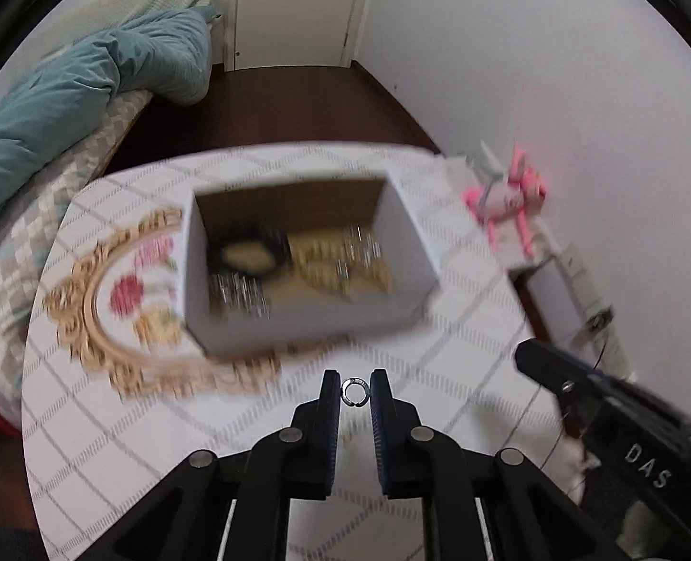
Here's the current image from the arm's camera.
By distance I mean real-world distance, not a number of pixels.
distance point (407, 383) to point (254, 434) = 129 mm
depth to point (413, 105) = 1259 mm
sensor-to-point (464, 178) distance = 817 mm
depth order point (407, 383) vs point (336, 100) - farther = Point (336, 100)
